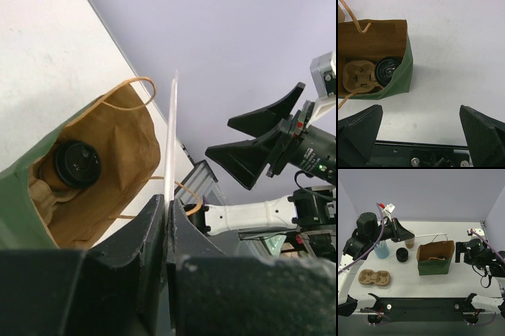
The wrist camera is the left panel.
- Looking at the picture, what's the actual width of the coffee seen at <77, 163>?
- Probably around 10.0 centimetres.
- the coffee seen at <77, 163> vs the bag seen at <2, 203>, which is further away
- Looks like the coffee.
